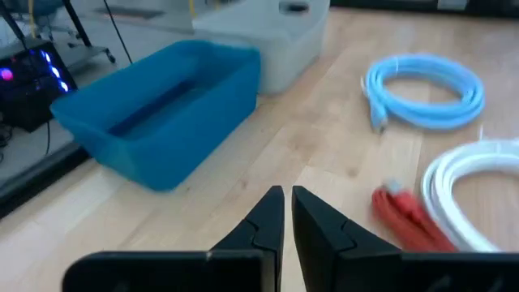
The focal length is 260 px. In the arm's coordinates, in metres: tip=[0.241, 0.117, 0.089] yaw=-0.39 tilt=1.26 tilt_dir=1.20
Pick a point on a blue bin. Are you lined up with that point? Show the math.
Blue bin: pixel (162, 113)
Going straight down, the gripper lands: below the picture
Gap right in the picture: about -0.140 m
Gap up in the picture: about 0.211 m
Picture right, in the arm's axes = (cos(yaw), sin(yaw)) = (cos(-0.39), sin(-0.39)) = (0.925, -0.380)
Picture up, in the arm's axes = (-sin(yaw), cos(yaw)) = (0.380, 0.925)
Move = gap right * picture right + gap up * picture up = -0.140 * (0.925, -0.380) + 0.211 * (0.380, 0.925) = (-0.049, 0.248) m
Goal = tip + move = (0.241, 0.117) + (-0.049, 0.248) = (0.192, 0.365) m
Distance to move = sqrt((-0.049)^2 + 0.248^2) = 0.253 m
Lined up (within 0.02 m)? 0.253 >= 0.02, so no
